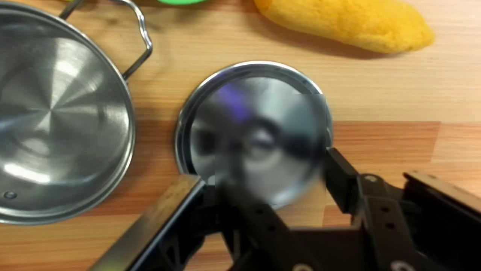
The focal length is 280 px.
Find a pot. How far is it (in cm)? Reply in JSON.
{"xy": [56, 113], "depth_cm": 14.5}
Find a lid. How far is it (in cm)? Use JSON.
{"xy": [259, 109], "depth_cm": 16.2}
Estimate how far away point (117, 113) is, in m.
0.15
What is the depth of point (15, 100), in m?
0.14
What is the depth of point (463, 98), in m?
0.18
